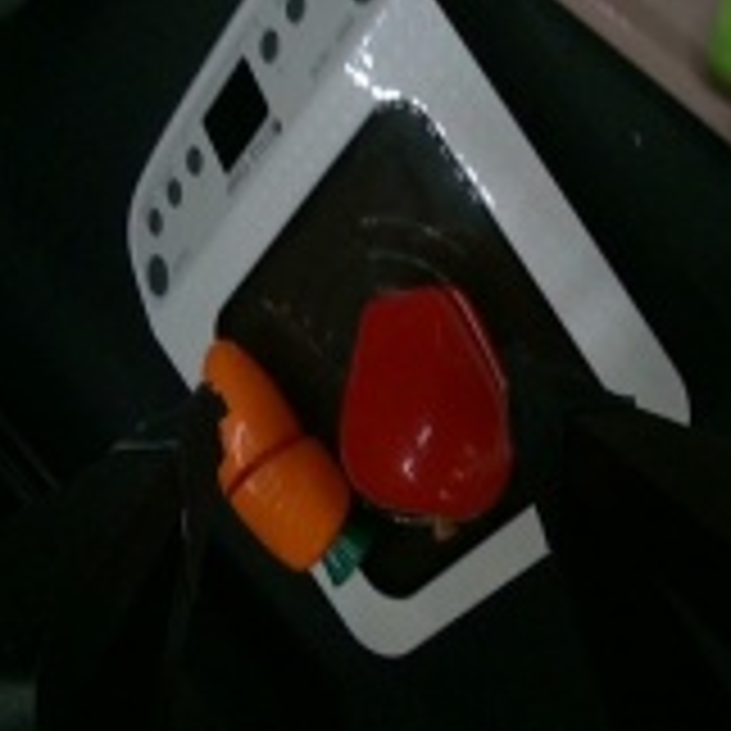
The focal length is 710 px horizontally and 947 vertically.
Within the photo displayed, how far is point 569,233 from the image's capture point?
8.67 inches

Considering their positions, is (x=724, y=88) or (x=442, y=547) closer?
(x=724, y=88)

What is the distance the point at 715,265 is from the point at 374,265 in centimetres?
11.5

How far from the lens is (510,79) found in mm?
245

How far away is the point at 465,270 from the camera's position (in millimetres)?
235

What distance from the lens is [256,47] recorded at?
23.7cm

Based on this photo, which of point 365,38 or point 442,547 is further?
point 442,547

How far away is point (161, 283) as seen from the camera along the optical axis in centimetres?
28.3

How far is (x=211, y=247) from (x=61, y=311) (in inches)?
4.97

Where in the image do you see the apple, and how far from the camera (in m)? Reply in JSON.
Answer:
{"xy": [438, 401], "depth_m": 0.221}

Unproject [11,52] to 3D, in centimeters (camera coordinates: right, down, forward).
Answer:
(-16.2, -10.8, 31.4)

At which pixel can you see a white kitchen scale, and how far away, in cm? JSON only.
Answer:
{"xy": [288, 52], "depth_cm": 23.3}

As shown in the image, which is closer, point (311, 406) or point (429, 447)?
point (429, 447)

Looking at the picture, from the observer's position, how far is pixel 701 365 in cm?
25.2

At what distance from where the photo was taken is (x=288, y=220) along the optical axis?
25.2 centimetres

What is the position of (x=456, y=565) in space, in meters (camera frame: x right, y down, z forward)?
(0.035, 0.057, 0.278)

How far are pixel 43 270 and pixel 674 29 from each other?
0.291 meters

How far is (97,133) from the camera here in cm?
30.9

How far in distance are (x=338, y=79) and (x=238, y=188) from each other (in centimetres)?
5.0
